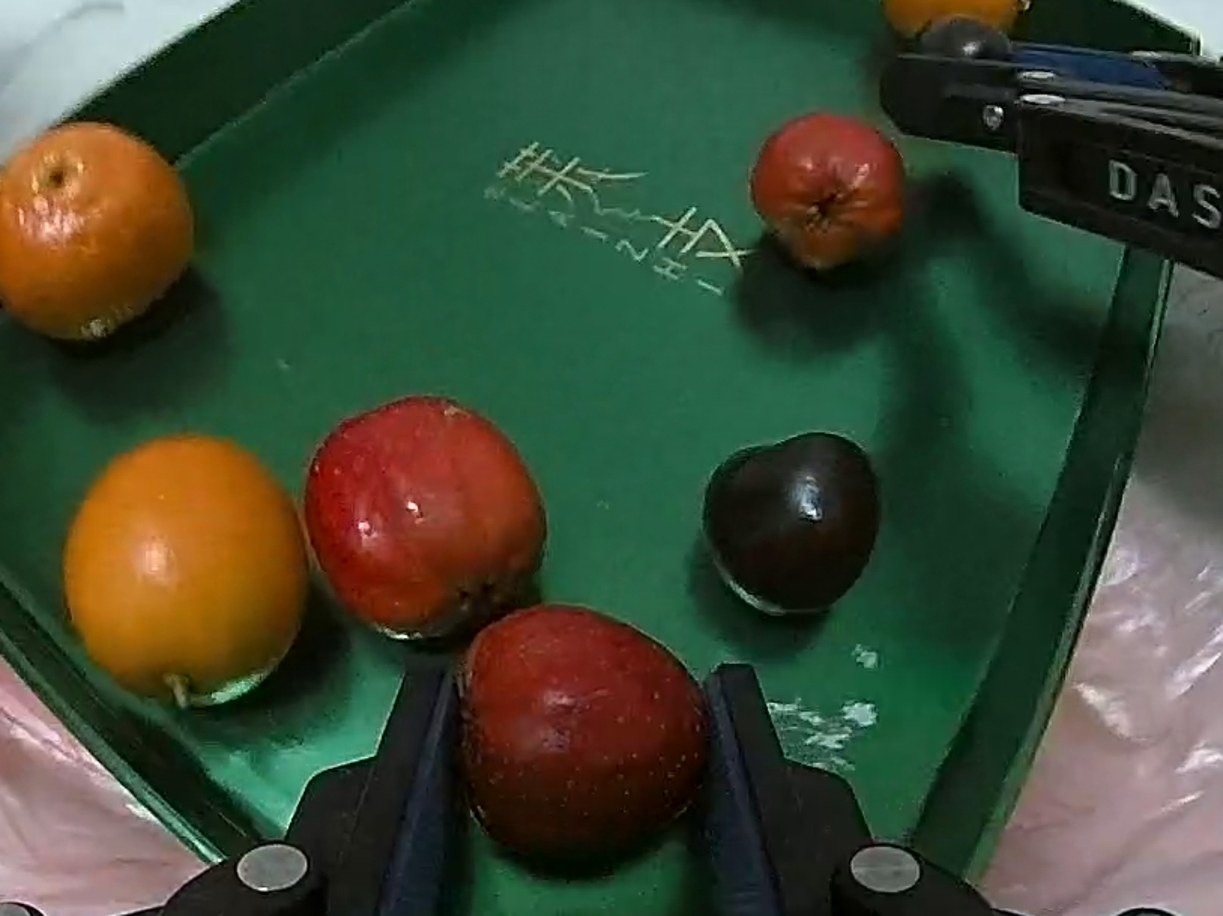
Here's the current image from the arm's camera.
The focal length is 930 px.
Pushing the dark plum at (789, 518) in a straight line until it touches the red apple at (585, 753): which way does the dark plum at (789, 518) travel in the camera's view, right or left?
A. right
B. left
B
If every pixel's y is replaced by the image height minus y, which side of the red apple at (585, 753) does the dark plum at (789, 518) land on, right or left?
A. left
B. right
B
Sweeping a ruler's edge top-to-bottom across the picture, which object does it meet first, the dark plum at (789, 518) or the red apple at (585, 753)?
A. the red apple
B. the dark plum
B
